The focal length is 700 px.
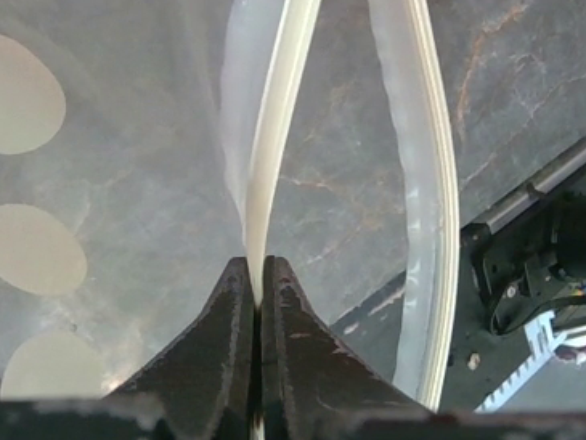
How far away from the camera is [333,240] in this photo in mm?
400

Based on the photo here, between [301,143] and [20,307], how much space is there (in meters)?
0.168

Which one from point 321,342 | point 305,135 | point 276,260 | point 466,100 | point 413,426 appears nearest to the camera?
point 413,426

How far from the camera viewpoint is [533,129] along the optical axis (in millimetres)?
514

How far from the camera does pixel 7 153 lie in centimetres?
28.9

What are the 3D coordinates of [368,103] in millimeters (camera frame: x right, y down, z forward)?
(44, -69, 411)

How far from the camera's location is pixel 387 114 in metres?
0.420

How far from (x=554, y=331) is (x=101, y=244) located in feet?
1.227

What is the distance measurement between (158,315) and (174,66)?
0.121 metres

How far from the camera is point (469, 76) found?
1.527ft

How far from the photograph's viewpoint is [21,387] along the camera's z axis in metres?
0.307

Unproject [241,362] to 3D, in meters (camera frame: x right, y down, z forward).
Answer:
(-0.007, 0.019, 0.094)

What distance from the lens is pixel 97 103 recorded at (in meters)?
0.310

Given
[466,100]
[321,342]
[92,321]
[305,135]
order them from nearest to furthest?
1. [321,342]
2. [92,321]
3. [305,135]
4. [466,100]

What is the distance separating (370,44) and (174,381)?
0.351m

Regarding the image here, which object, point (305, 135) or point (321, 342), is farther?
point (305, 135)

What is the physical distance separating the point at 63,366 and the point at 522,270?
1.051 feet

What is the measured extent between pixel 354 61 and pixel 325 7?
36mm

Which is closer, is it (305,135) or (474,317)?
(305,135)

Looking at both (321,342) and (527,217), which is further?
(527,217)

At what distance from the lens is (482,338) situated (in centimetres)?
48.4

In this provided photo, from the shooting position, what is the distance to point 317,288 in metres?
0.396

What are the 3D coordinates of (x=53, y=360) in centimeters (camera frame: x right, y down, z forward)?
(-10.8, 6.3, 31.2)
